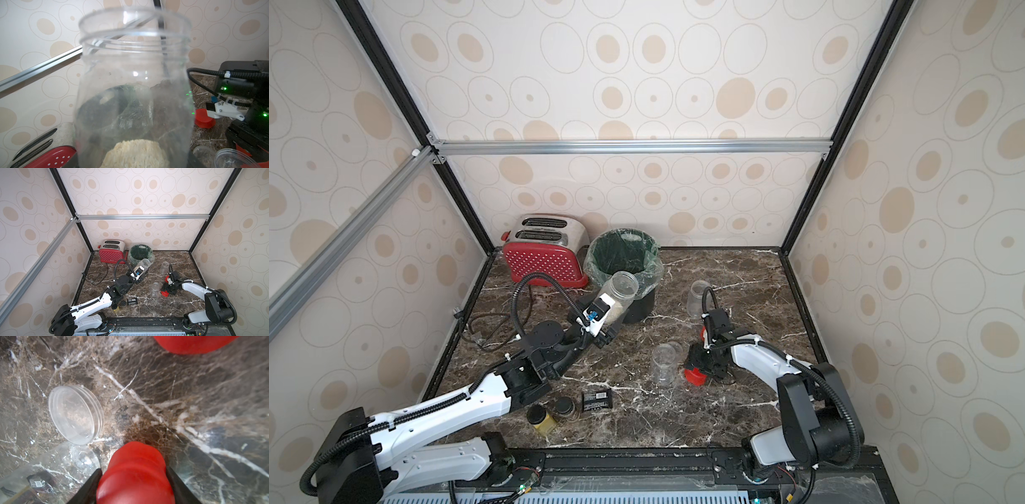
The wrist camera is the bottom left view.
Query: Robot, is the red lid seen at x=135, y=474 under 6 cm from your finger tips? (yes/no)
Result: yes
